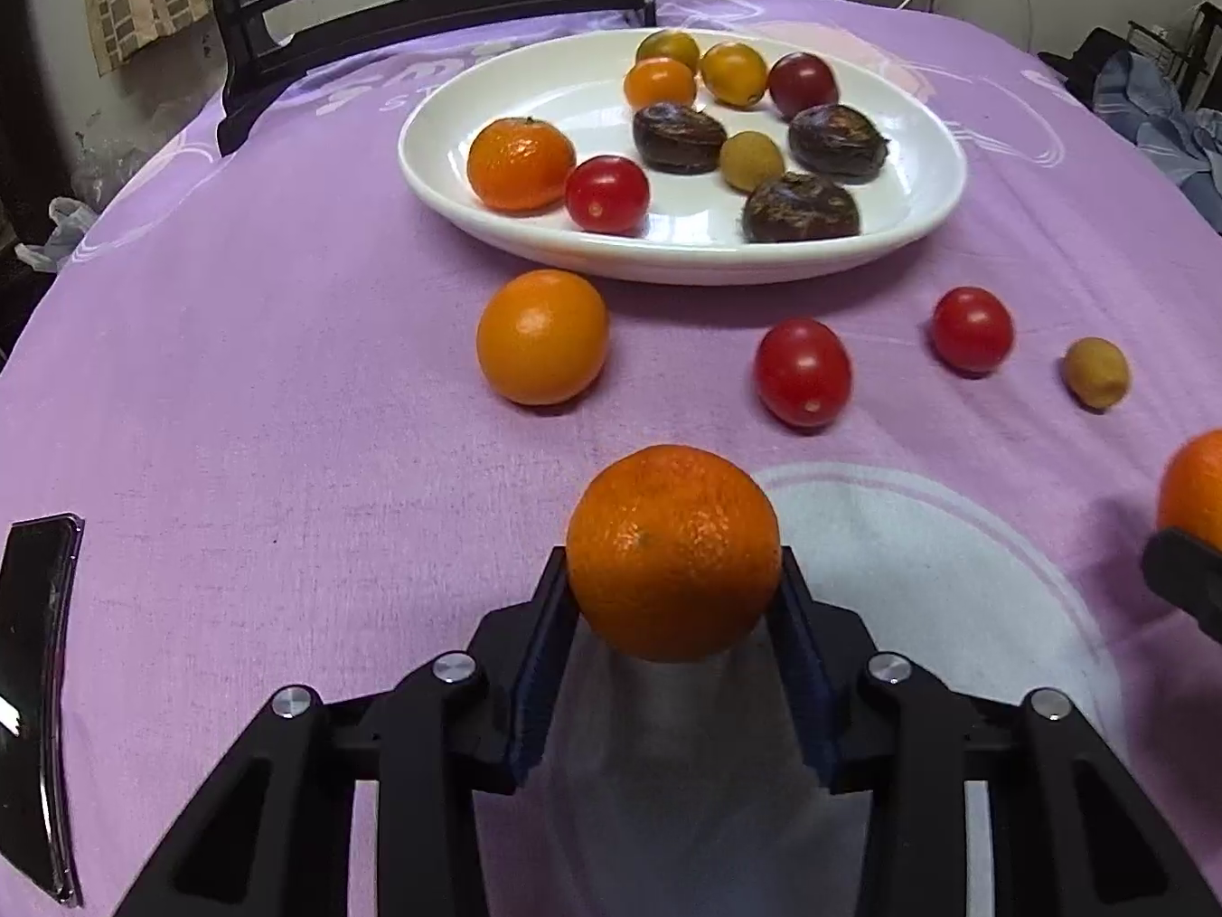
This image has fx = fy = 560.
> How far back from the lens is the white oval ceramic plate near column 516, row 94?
Roughly 26.2 centimetres.
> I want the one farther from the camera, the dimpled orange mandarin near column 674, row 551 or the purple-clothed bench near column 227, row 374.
The purple-clothed bench.
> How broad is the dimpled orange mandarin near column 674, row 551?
Roughly 4.3 centimetres.
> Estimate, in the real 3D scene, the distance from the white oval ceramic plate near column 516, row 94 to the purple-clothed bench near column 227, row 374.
Roughly 21.0 centimetres.
